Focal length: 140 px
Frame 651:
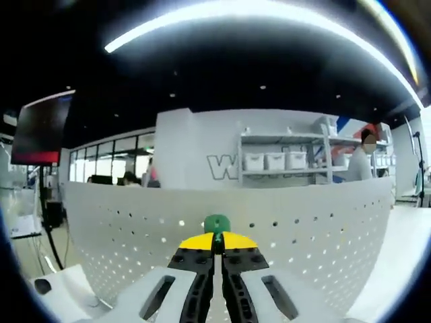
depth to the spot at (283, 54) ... 5ft
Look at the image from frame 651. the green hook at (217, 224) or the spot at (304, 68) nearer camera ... The green hook at (217, 224)
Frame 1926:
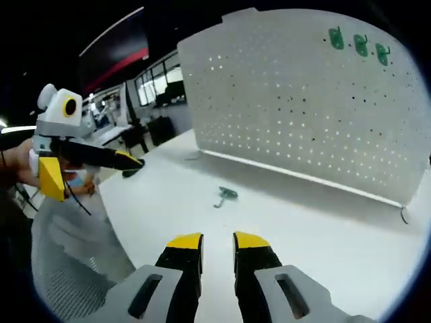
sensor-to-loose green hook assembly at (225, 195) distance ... 1ft
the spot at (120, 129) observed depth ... 2ft
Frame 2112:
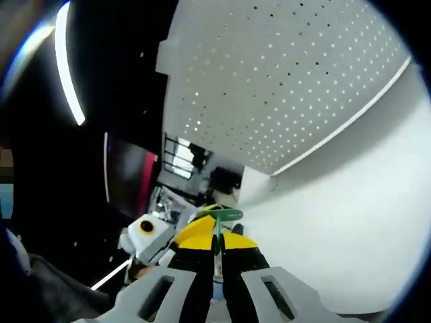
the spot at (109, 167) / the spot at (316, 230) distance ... 3ft
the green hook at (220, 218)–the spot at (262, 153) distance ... 1ft
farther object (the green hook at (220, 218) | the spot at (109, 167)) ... The spot at (109, 167)
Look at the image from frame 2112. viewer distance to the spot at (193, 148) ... 10ft
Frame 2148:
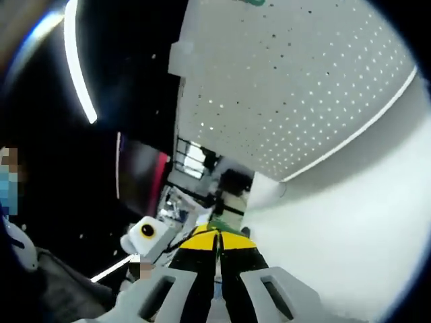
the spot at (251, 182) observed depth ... 9ft
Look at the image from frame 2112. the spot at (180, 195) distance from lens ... 3ft
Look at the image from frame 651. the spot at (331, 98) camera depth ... 7ft
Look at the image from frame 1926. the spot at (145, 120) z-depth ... 14ft
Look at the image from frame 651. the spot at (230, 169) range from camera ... 9ft
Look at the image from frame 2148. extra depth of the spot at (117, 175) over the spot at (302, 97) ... 2ft
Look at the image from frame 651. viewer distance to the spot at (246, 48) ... 5ft
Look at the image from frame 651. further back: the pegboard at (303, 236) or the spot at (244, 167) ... The spot at (244, 167)
